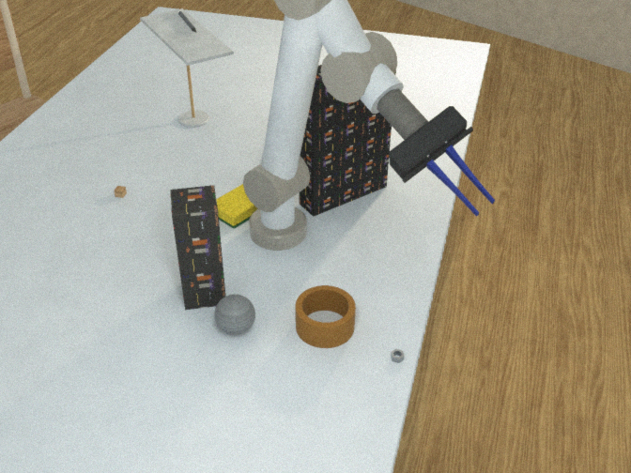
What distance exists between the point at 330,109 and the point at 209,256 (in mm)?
360

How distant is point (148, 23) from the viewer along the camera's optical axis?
5.453 ft

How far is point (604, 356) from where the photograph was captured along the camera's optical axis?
2327 mm

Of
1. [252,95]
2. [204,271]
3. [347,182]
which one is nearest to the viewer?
[204,271]

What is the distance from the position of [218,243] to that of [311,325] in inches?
7.75

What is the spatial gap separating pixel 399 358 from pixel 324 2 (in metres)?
0.547

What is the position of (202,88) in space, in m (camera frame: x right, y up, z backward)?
(-0.290, 0.379, -1.883)

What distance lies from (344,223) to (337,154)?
0.138 metres

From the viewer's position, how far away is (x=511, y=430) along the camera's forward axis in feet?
6.898

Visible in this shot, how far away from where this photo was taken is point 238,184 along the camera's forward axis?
1547 millimetres

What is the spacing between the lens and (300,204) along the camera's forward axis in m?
1.486

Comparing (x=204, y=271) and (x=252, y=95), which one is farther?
(x=252, y=95)

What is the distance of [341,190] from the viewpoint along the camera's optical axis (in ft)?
4.810

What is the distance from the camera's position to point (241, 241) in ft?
4.586

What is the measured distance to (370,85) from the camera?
111.7 centimetres

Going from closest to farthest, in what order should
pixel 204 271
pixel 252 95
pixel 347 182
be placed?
pixel 204 271 → pixel 347 182 → pixel 252 95

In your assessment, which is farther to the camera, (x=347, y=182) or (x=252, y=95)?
(x=252, y=95)

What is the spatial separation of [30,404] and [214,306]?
33.0cm

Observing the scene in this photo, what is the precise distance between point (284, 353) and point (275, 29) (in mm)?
1281

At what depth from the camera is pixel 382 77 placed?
1.115 metres

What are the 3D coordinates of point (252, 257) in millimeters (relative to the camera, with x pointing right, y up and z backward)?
(-117, -39, -1362)

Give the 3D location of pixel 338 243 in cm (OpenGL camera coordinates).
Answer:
(4.3, -1.3, -139.6)
